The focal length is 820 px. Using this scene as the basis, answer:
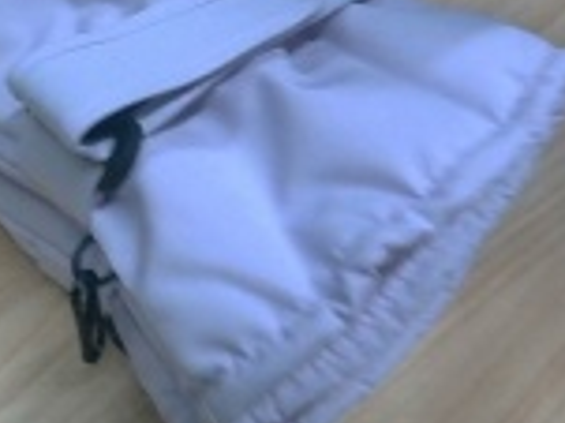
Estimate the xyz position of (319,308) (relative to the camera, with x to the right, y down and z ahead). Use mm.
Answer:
(7, 18, 153)

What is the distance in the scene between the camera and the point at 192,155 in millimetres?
163

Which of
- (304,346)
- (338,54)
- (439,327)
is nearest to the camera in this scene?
(304,346)

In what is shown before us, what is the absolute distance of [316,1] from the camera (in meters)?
0.183

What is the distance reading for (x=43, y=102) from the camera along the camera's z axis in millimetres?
156

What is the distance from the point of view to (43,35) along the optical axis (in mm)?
190

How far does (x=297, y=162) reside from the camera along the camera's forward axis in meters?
0.162

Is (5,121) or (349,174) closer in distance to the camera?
(349,174)

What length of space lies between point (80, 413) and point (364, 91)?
9.7cm

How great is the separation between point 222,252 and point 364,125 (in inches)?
1.50

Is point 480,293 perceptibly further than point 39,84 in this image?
Yes

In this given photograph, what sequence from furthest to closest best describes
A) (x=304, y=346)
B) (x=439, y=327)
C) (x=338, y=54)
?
1. (x=439, y=327)
2. (x=338, y=54)
3. (x=304, y=346)

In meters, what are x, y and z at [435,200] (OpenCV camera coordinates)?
(0.029, -0.002, 0.156)

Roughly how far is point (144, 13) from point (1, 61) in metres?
0.040

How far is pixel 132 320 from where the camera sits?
16.7 cm

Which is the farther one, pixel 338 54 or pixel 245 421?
pixel 338 54

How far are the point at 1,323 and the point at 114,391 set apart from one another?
35 millimetres

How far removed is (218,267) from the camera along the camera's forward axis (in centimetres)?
15.5

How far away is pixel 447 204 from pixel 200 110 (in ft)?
0.174

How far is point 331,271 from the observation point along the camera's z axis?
154 millimetres

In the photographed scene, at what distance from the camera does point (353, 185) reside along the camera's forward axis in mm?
159

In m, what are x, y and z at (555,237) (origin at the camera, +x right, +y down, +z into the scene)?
(0.080, 0.008, 0.243)

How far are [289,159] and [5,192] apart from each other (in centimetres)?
7.8
